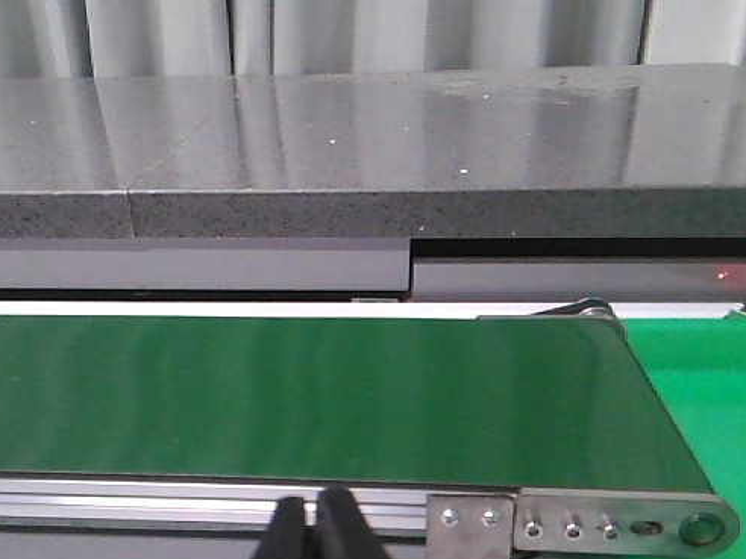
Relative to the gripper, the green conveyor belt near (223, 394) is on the left.
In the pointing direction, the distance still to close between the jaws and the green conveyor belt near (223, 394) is 229 millimetres.
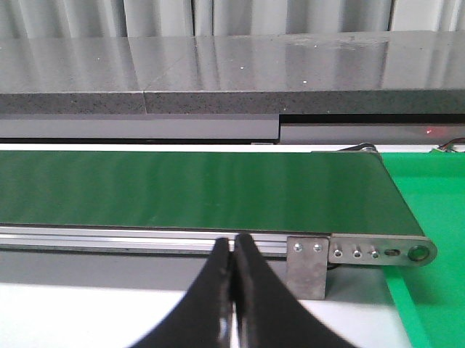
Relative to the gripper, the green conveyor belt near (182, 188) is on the left.
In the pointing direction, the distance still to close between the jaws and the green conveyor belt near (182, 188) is 231 millimetres.
